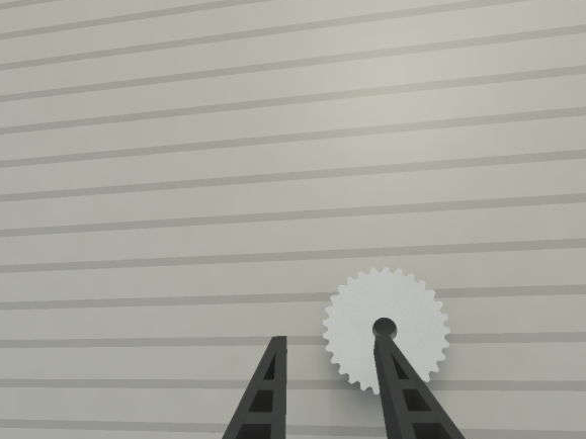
**need distance the gear located at (394, 304) to point (413, 32)
Options: 78 cm | 41 cm | 11 cm | 21 cm**
11 cm

**camera to the gear located at (394, 304) distance pls
Options: 15 cm | 8 cm | 28 cm**
15 cm

**Quick one: depth of point (413, 32)?
Options: 13 cm | 18 cm**
18 cm

**Which of the two, point (372, 166) or point (75, 158), is further from the camera?
Options: point (372, 166) | point (75, 158)**
point (75, 158)

**Can you tell how much farther the camera is from point (95, 326) than from point (567, 146)?**
3 cm.

**Along the viewing direction, how far away is point (59, 304)?
Options: 20 cm | 10 cm**
20 cm

